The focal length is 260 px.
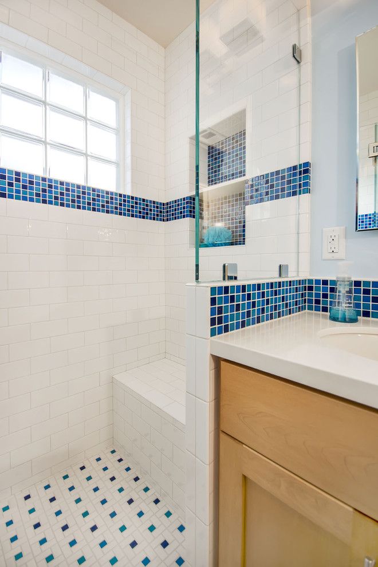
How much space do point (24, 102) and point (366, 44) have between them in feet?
5.89

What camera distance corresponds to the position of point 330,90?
1136mm

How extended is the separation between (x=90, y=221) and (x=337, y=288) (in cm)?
146

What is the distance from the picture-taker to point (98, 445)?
67.9 inches

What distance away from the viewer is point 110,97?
6.38 ft

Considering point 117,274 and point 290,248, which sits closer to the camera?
point 290,248

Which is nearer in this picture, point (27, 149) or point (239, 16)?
point (239, 16)

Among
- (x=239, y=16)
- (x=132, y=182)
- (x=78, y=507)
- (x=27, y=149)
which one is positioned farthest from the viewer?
(x=132, y=182)

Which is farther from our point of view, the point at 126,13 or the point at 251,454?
the point at 126,13

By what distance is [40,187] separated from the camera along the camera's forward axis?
150 cm

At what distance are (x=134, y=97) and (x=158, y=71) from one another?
0.39 meters

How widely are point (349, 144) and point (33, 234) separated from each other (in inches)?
63.9

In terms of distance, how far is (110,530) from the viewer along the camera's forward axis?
1183mm

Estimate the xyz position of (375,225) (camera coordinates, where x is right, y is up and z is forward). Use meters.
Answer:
(0.73, 0.23, 1.01)

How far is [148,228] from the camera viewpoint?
2.04m

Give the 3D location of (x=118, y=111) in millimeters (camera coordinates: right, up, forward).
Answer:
(-540, 1313, 1986)

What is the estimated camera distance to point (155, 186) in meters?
2.11

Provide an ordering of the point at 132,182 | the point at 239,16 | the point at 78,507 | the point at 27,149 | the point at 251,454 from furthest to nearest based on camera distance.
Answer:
the point at 132,182, the point at 27,149, the point at 78,507, the point at 239,16, the point at 251,454

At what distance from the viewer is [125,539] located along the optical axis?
1.14 metres

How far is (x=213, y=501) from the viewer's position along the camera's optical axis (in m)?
0.79

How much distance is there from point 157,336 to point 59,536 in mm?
1230

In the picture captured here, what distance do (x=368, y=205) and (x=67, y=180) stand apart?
1.60 meters

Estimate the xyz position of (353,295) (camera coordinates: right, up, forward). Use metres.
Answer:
(0.67, -0.05, 1.06)
